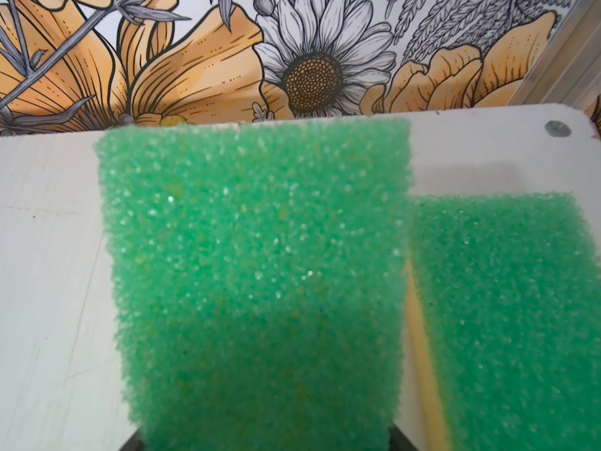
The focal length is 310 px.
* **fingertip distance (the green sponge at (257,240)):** 0.06 metres
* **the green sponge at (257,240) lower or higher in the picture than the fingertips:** higher
